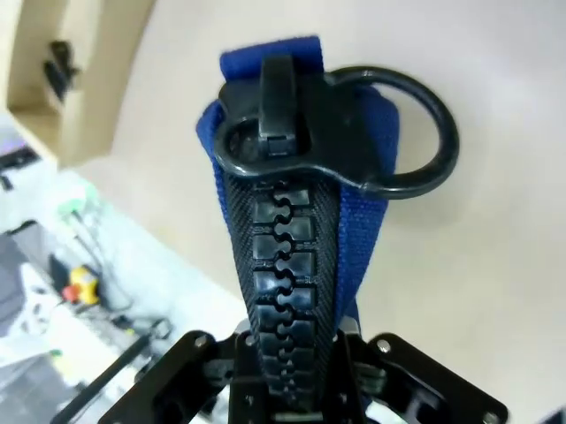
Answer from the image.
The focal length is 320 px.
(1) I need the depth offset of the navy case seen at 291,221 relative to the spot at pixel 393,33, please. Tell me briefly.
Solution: -14.8cm.
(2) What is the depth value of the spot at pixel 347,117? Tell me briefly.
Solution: Depth: 7.7cm.
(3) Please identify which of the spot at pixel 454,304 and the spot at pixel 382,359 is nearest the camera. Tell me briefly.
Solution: The spot at pixel 382,359 sits closer.
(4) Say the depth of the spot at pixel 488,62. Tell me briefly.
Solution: Roughly 19.8cm from the viewpoint.
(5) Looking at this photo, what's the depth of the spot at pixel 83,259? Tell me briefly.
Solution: Depth: 74.0cm.
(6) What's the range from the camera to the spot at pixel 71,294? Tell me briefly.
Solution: That's 68.3cm.
